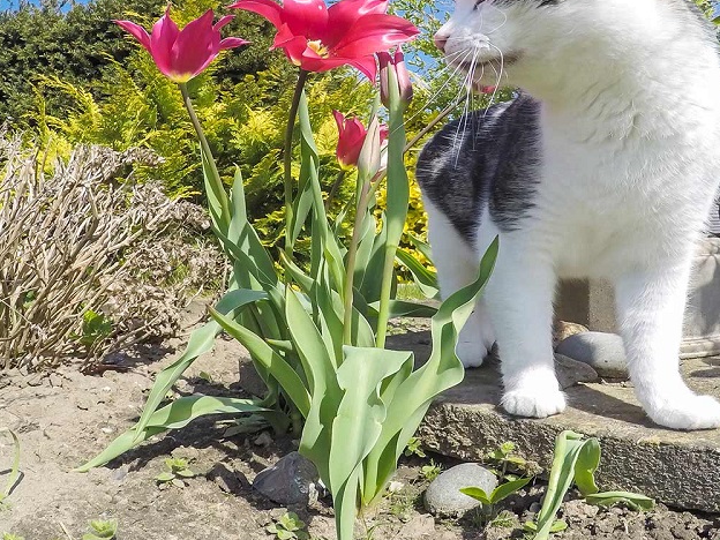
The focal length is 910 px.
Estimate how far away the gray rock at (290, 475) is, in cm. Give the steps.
Opposite edges: (260, 495), (311, 462)
Physical size ≈ 3.9 cm
Size in pixels = √((311 − 260)² + (495 − 462)²) = 61 px
Distance = focal length × physical size ÷ size in pixels = 910 × 3.9 ÷ 61 = 58.2 cm
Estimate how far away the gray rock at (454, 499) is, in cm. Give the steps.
Opposite edges: (426, 508), (493, 473)
Physical size ≈ 4.7 cm
Size in pixels = √((493 − 426)² + (508 − 473)²) = 76 px
Distance = focal length × physical size ÷ size in pixels = 910 × 4.7 ÷ 76 = 56.3 cm
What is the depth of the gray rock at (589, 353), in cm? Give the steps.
Opposite edges: (555, 349), (626, 358)
Physical size ≈ 5.7 cm
Size in pixels = √((626 − 555)² + (358 − 349)²) = 72 px
Distance = focal length × physical size ÷ size in pixels = 910 × 5.7 ÷ 72 = 72.0 cm
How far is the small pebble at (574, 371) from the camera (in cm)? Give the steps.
Opposite edges: (556, 377), (600, 377)
Physical size ≈ 3.4 cm
Size in pixels = 600 − 556 = 44 px
Distance = focal length × physical size ÷ size in pixels = 910 × 3.4 ÷ 44 = 70.3 cm
